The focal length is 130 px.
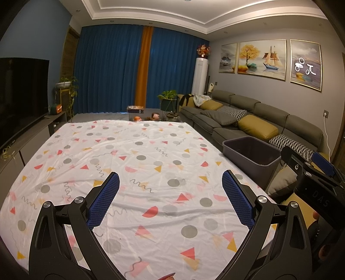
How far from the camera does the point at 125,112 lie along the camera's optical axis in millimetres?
3208

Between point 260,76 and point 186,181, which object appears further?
point 260,76

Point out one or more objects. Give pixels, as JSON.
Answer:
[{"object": "low cabinet", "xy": [35, 140]}]

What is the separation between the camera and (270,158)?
0.48m

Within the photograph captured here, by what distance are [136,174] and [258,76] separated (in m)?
2.61

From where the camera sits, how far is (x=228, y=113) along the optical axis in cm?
211.5

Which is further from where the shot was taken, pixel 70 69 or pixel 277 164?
pixel 70 69

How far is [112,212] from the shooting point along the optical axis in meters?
0.22

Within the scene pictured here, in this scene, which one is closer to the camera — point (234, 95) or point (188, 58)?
point (234, 95)

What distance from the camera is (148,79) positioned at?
3096 mm

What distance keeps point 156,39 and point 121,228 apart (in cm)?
369.7

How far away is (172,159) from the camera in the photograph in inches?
17.30

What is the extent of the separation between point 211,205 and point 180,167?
0.524ft

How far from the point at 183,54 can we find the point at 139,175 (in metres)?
3.63

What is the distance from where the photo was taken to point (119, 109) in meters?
3.16

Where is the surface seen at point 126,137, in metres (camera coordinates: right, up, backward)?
(-0.194, 0.002, -0.550)

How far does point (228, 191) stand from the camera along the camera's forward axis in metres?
0.09

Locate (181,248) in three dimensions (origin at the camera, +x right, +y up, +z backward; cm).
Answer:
(1.9, -19.6, -16.9)
